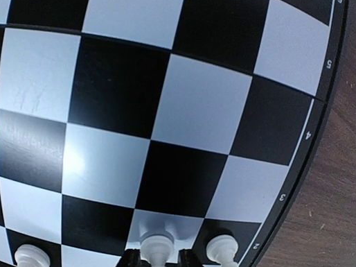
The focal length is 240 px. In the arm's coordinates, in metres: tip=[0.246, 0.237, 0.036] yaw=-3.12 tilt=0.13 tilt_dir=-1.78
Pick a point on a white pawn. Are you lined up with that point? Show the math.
White pawn: pixel (158, 253)
Going straight down, the gripper lands at: (159, 260)
Gap right in the image: about 0.000 m
Gap up in the image: about 0.003 m
Image right, in the arm's axes = (cos(yaw), sin(yaw)) = (cos(-3.12), sin(-3.12)) = (-1.000, -0.022)
Image up, in the arm's axes = (-sin(yaw), cos(yaw)) = (0.022, -1.000)
Move = gap right * image right + gap up * image up = 0.000 * (-1.000, -0.022) + 0.003 * (0.022, -1.000) = (0.000, -0.003) m
Goal = tip + move = (0.246, 0.237) + (0.000, -0.003) = (0.246, 0.234) m
Distance to move = sqrt(0.000^2 + (-0.003)^2) = 0.003 m
Lined up (within 0.02 m)? 0.003 < 0.02, so yes
